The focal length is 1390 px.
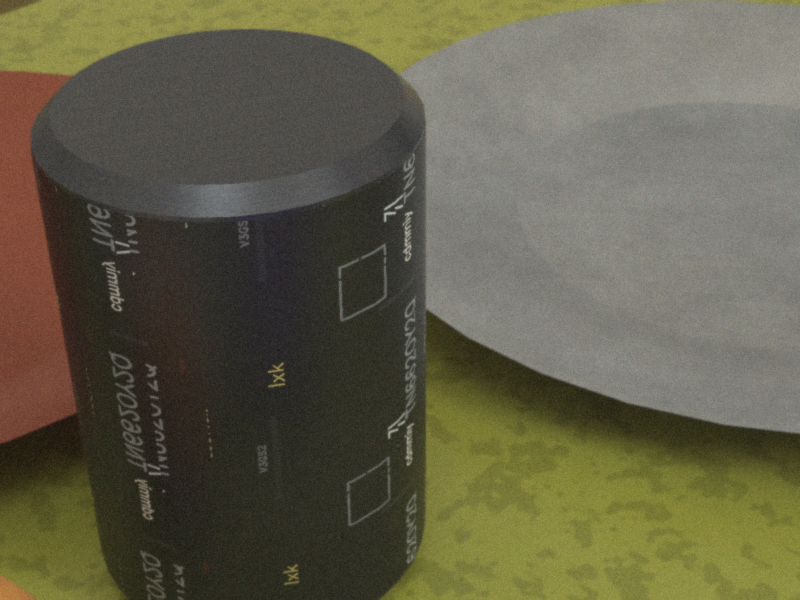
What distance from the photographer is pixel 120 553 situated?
292 mm

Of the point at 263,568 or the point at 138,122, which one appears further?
the point at 263,568

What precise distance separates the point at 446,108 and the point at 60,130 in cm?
23.6

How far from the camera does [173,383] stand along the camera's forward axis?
0.25 meters

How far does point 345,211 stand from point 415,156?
0.02 metres

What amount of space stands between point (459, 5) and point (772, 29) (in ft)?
0.44

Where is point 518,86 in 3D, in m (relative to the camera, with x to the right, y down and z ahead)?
(0.042, -0.075, 0.491)

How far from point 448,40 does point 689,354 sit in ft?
0.76

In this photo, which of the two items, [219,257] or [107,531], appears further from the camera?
[107,531]

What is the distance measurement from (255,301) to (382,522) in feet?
0.22

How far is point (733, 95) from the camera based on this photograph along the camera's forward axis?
0.50 m

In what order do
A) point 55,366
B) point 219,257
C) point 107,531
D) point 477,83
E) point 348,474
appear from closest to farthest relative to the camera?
point 219,257 < point 348,474 < point 107,531 < point 55,366 < point 477,83

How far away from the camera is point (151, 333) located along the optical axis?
0.814 ft

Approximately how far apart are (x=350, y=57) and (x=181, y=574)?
10.9cm

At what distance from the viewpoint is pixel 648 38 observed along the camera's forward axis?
1.700ft

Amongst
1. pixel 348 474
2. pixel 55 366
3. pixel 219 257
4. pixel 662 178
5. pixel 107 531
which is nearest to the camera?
pixel 219 257

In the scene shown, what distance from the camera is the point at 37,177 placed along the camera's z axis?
0.25 meters

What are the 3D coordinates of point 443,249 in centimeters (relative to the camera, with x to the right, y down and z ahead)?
(1.2, -1.4, 39.8)

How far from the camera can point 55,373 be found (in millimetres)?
360

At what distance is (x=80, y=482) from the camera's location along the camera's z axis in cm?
33.7

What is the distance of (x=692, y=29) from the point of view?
52.2cm

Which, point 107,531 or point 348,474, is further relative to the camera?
point 107,531

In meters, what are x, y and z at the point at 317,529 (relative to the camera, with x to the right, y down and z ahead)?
(-0.016, 0.046, 0.276)
